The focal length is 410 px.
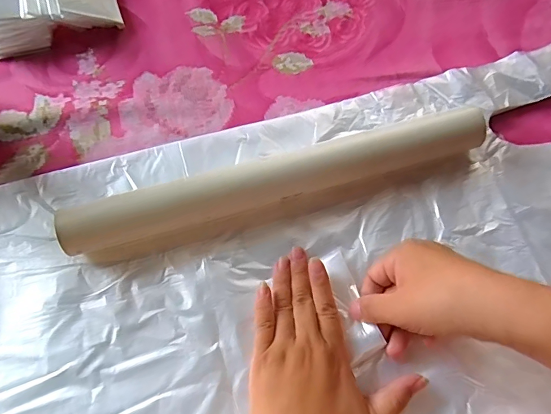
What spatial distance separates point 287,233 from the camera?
0.346m

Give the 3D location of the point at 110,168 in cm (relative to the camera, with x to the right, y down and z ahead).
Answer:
(-14.9, -3.4, 37.1)

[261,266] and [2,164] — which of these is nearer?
[261,266]

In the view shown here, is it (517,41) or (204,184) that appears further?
(517,41)

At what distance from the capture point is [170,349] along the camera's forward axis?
1.017 ft

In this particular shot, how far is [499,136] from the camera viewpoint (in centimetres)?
38.3

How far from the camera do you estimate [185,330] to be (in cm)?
31.4

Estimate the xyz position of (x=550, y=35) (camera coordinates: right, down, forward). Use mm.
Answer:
(290, -181, 432)

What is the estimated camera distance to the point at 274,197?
342 mm

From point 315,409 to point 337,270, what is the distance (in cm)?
10.5

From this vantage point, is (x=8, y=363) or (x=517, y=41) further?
(x=517, y=41)

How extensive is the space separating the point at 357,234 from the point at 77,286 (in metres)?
0.231

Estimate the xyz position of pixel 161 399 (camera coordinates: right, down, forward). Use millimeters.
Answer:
(-82, 139, 296)

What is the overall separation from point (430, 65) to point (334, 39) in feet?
0.340

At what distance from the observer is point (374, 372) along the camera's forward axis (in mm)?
300

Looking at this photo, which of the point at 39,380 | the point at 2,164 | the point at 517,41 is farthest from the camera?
the point at 517,41

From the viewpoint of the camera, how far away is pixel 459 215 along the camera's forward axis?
347 millimetres

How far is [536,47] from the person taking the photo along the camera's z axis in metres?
0.427

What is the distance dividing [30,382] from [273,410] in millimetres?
182

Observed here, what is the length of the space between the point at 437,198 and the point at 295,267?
0.452 ft

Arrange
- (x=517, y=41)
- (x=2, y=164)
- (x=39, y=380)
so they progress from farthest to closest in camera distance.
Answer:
(x=517, y=41), (x=2, y=164), (x=39, y=380)

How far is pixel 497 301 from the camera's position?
0.238 metres

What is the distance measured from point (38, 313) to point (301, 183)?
0.231m
